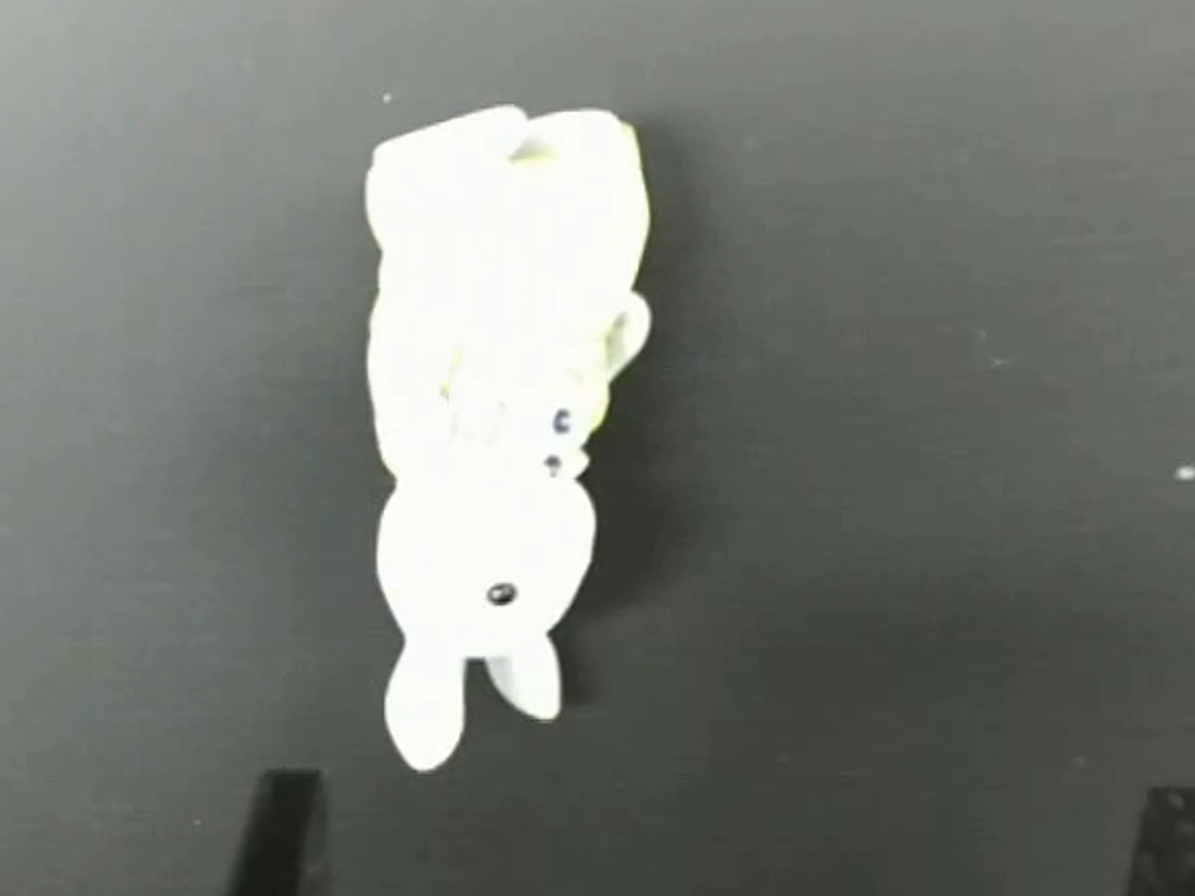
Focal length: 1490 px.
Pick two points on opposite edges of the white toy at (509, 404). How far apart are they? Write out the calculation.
Real span ≈ 9.6 cm
Opposite edges: (506, 106), (513, 703)
Apparent span = √((513 − 506)² + (703 − 106)²) = 597 px
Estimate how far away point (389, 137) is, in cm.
22.2
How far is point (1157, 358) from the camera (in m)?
0.229
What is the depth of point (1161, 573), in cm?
24.3
